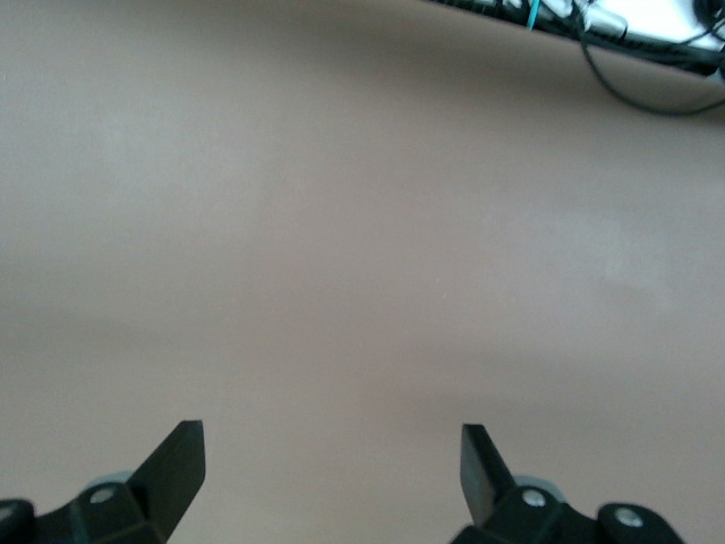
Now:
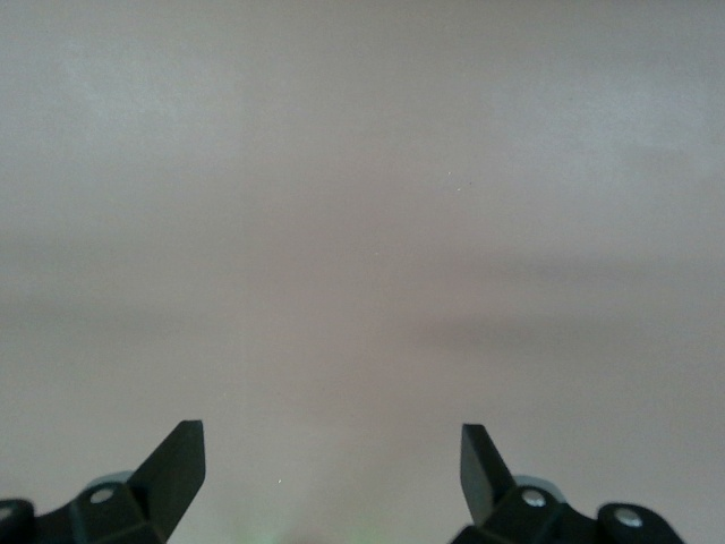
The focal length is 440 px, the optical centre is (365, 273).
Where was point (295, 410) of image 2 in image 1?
[255, 490]
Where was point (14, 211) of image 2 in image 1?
[21, 254]
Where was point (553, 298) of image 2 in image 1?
[521, 409]
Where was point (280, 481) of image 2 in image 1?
out of view
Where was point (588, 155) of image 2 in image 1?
[562, 281]
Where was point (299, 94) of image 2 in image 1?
[312, 191]
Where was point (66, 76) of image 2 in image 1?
[104, 143]
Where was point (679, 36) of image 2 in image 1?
[643, 194]
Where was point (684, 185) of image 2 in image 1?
[646, 320]
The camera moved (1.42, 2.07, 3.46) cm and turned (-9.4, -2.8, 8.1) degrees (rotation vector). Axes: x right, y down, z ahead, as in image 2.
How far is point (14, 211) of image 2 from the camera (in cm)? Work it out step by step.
Match in image 1: (21, 254)
Lens distortion: small
With the camera's turn undone = (21, 254) rotated by (9.4, 2.8, -8.1) degrees = (46, 229)
Shift in x = 46 - 14 = 32 px
Pixels from centre = 46 - 365 = -319 px
Depth = (focal length · move right - pixels from centre · move ahead) / shift = (440 · 1.42 - (-319) · 3.46) / 32 = (624.8 - (-1103.74)) / 32 = 1728.54 / 32 = 54.0 cm
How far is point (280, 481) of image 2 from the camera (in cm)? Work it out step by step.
Match in image 1: out of view, so can't triangulate
Depth by eye ≈ 63.0 cm
